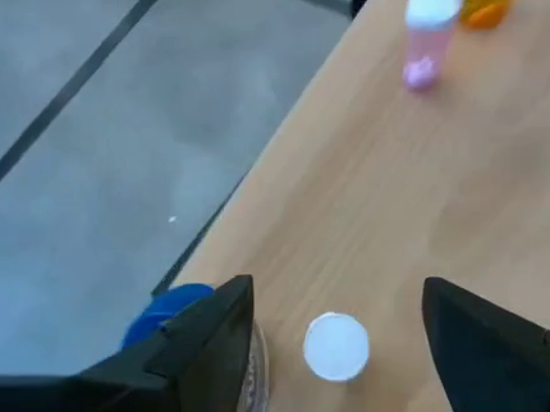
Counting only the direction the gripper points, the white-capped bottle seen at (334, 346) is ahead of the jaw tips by 41 mm.
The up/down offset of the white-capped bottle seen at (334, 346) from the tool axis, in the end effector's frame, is 45 mm down.
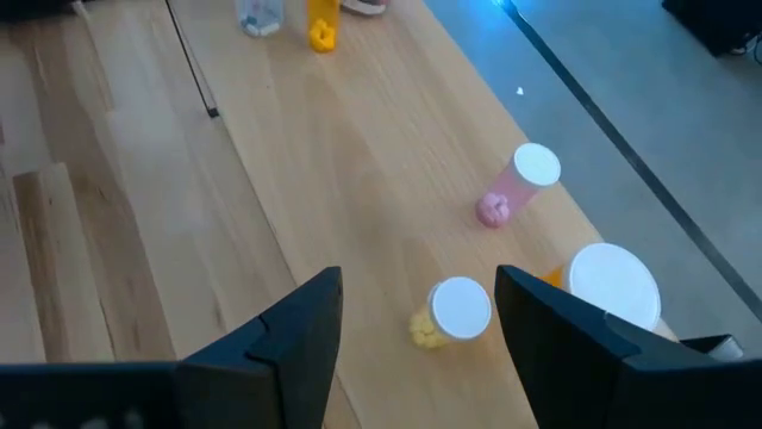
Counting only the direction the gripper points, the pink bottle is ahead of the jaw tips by 110 mm.
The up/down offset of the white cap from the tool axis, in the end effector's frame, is 37 mm down.
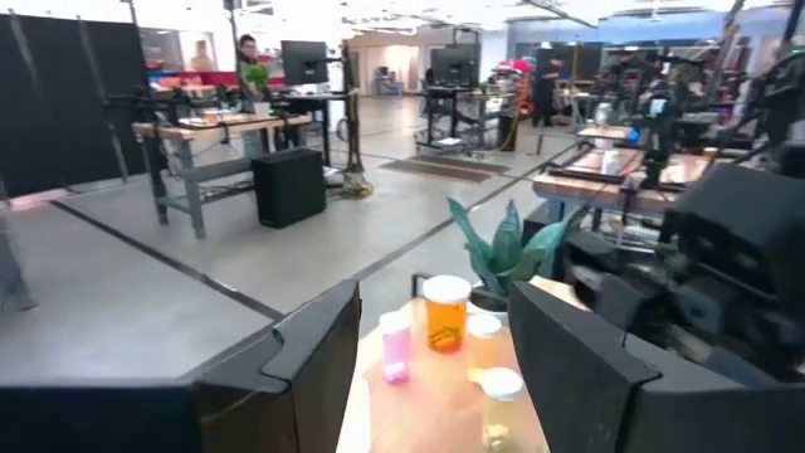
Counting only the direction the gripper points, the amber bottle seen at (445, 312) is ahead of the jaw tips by 254 mm.
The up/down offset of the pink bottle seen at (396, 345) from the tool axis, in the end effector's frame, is 164 mm down.
